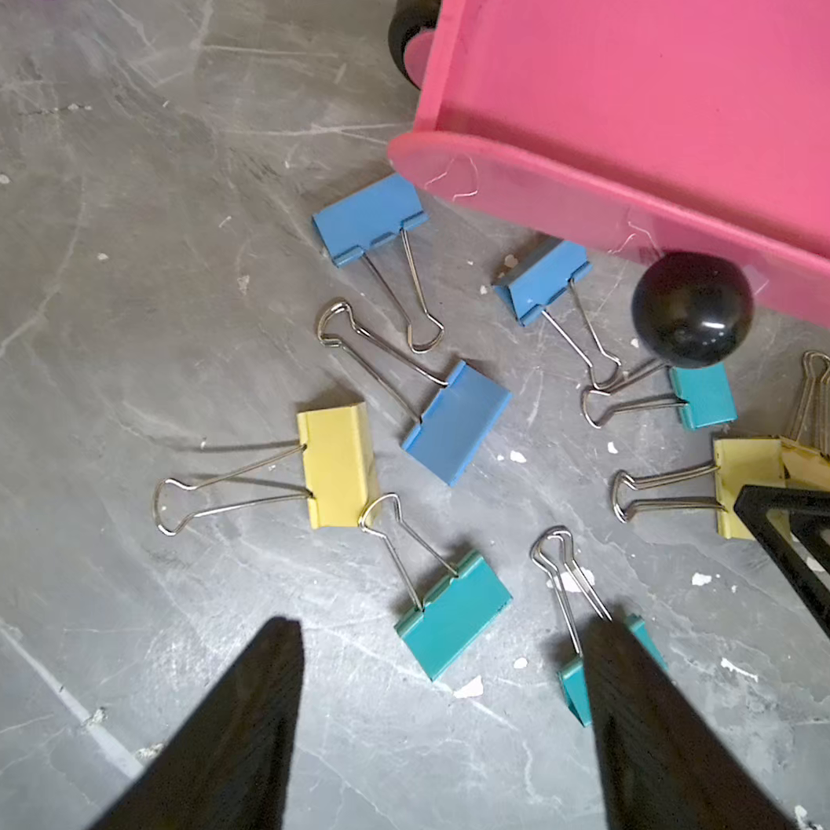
Input: Horizontally in the frame, is the hand to the right or left of the black knob?
Options: right | left
Output: left
Input: Would the gripper fingertips overshoot the teal clip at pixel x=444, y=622 given a forward move of 9 in?
Options: No | Yes
Output: Yes
Input: If the gripper picked up the black knob, would it bring it closer to the camera or farther from the camera to place it at the teal clip?
Options: farther | closer
Output: farther
